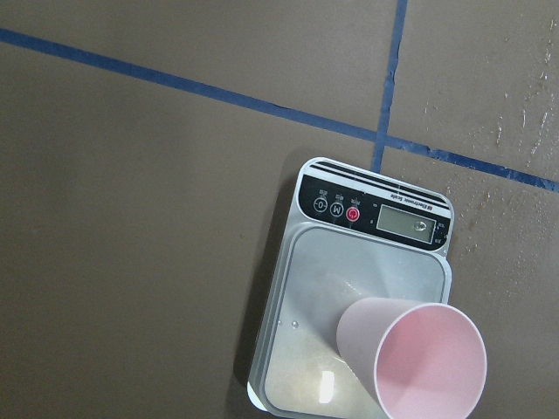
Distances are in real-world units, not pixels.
From the point at [349, 298] to the point at [203, 243] it is 13 centimetres.
Straight-line distance, the point at [308, 345] to the point at [485, 128]: 27 centimetres.
Measured from the camera, the closer of the point at [485, 128] and the point at [203, 243] is the point at [203, 243].
The distance of the point at [528, 404] from the point at [449, 225] is about 21 centimetres.
From the lens, the point at [528, 404] is about 40 centimetres away.
The camera sees the point at [349, 298] at a depth of 32 centimetres.
The range from the camera to the point at [365, 308] is 29 centimetres.
The point at [449, 225] sits 36 centimetres from the camera.
